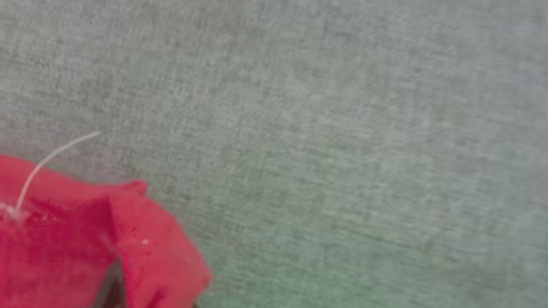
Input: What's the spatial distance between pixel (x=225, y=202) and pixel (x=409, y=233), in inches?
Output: roughly 1.6 in
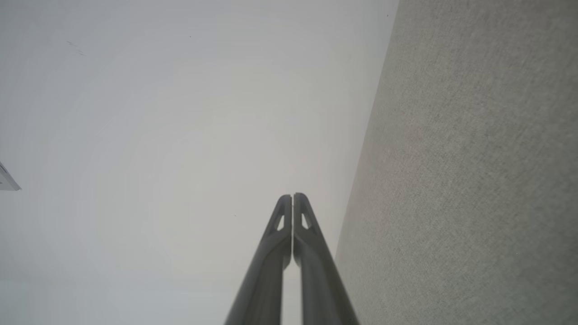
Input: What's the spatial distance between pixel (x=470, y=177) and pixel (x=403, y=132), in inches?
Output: roughly 4.2 in
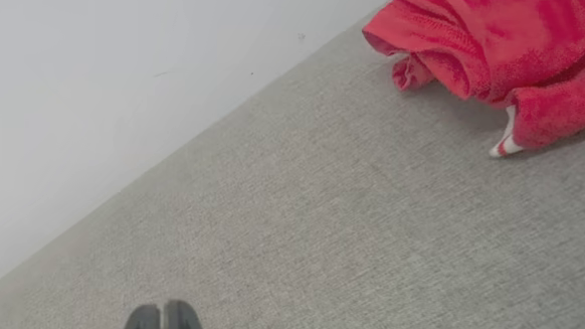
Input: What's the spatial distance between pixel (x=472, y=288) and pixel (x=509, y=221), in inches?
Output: roughly 1.2 in
